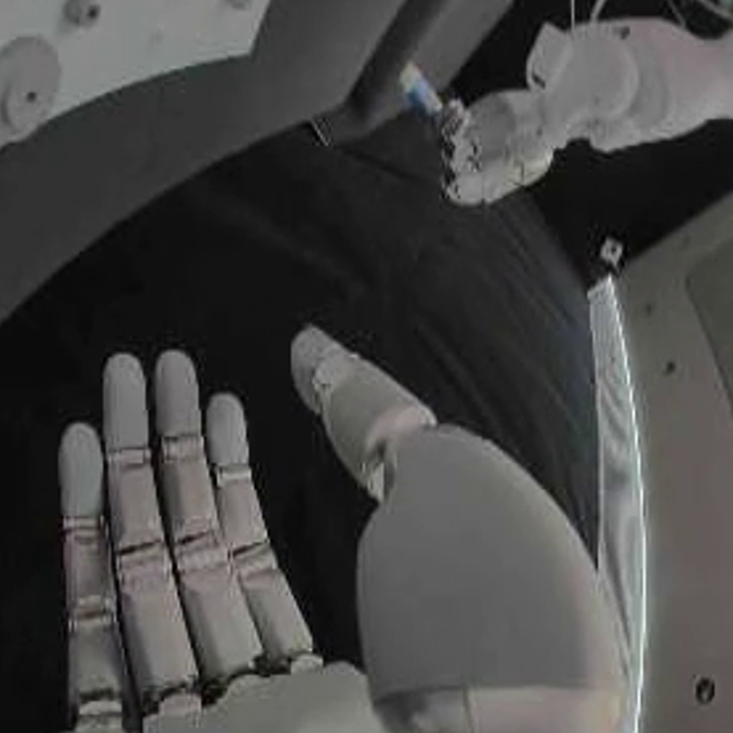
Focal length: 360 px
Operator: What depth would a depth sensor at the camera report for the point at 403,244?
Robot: 106.1 centimeters.
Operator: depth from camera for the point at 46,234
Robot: 23.8 centimeters.
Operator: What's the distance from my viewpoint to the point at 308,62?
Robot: 51.8 centimeters.
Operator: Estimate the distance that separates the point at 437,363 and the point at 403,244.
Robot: 34.4 centimeters.
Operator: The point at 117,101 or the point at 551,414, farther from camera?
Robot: The point at 551,414.
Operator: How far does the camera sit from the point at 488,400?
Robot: 93.0 centimeters.
